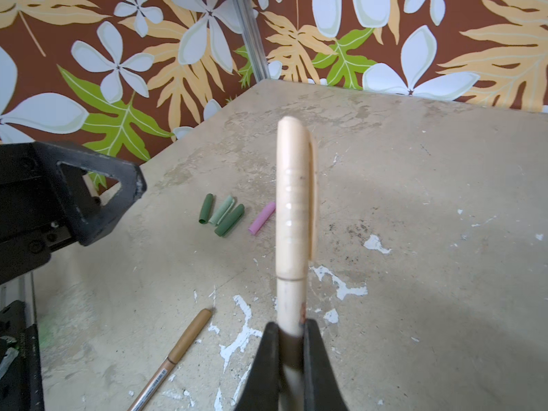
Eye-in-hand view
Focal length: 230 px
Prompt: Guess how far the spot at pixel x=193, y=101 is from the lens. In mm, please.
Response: 675 millimeters.

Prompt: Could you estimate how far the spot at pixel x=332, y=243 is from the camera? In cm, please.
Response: 29.8 centimeters.

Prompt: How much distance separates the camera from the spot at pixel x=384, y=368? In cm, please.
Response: 20.4 centimeters.

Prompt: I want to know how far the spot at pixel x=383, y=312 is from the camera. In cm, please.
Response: 23.2 centimeters.

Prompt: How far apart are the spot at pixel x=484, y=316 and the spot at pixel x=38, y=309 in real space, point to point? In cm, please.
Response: 59.5 centimeters.

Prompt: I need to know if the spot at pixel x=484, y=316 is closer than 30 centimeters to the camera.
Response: Yes.

